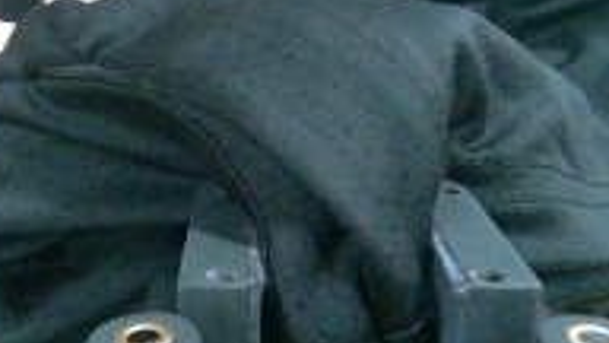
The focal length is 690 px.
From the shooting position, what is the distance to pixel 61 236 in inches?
3.69

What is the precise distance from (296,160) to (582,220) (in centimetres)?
6.0

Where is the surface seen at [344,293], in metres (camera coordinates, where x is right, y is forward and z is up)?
(0.005, 0.083, -0.015)

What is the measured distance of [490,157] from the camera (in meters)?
0.115

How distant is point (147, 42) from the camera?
0.307ft

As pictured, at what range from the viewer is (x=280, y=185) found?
0.284 ft

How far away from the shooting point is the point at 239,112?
87mm

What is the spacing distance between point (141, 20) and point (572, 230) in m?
0.077

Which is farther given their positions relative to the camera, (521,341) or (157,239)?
(157,239)

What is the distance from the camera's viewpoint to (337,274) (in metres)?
0.084

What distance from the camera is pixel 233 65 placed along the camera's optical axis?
9.1 centimetres

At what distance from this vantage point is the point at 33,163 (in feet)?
0.311

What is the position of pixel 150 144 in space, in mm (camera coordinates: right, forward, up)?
(-21, 94, 4)

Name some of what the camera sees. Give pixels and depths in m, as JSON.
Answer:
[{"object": "fabric", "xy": [328, 204], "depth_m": 0.083}]

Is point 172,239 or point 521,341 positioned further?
point 172,239

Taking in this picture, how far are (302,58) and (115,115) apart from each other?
0.088 ft
